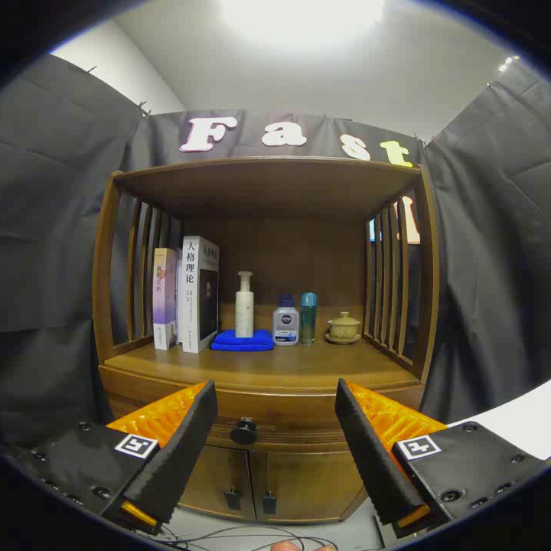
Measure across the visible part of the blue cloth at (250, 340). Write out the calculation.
True size ≈ 12.1 cm
Edges: (214, 340), (272, 340)
Apparent size = 272 − 214 = 58 px
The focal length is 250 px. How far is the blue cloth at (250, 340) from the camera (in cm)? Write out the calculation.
Depth = focal length × true size / apparent size = 250 × 12.1 / 58 = 52.2 cm
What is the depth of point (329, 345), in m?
0.561
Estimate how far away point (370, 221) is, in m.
0.621
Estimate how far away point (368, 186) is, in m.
0.408
